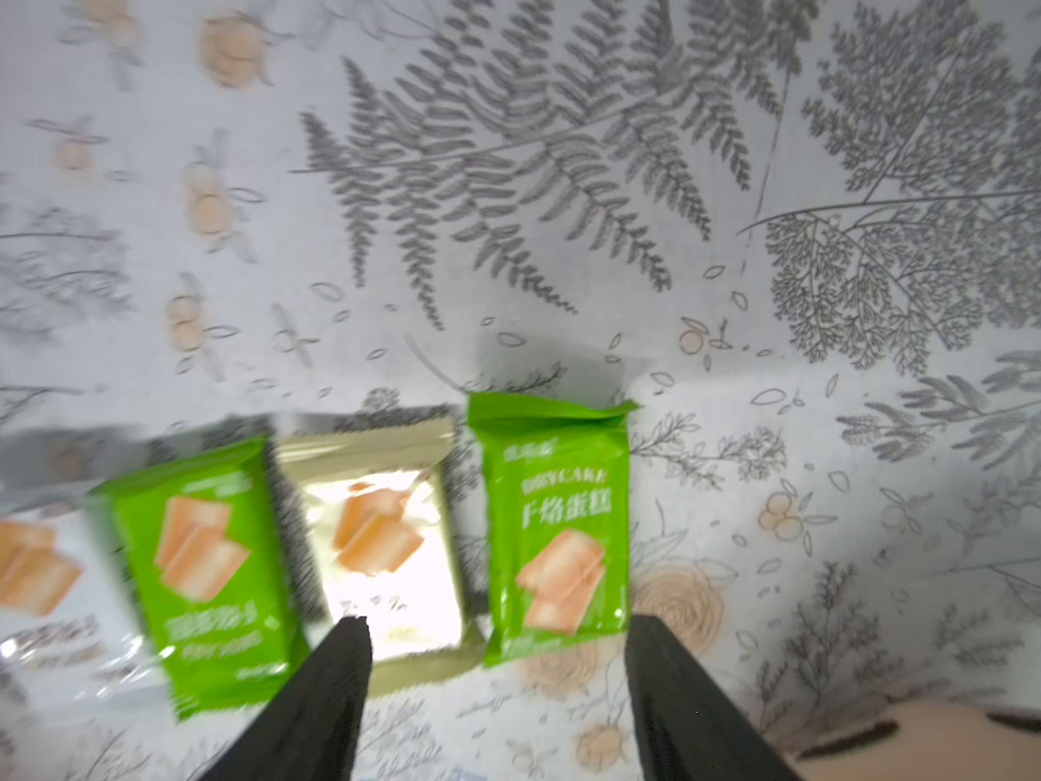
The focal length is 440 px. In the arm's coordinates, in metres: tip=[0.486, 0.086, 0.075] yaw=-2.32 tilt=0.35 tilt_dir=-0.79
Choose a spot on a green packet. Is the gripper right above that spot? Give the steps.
Green packet: pixel (557, 528)
Going straight down, the gripper lands at: (499, 554)
Offset right in the image ≈ 0.018 m
Offset up in the image ≈ 0.007 m
Image right, in the arm's axes = (cos(yaw), sin(yaw)) = (cos(-2.32), sin(-2.32)) = (-0.681, -0.732)
Image up, in the arm's axes = (-sin(yaw), cos(yaw)) = (0.732, -0.681)
Move = offset right * image right + offset up * image up = 0.018 * (-0.681, -0.732) + 0.007 * (0.732, -0.681) = (-0.007, -0.018) m
Target = tip + move = (0.486, 0.086) + (-0.007, -0.018) = (0.479, 0.068) m
Distance to move = sqrt((-0.007)^2 + (-0.018)^2) = 0.019 m
Lined up (within 0.02 m)? 0.019 < 0.02, so yes
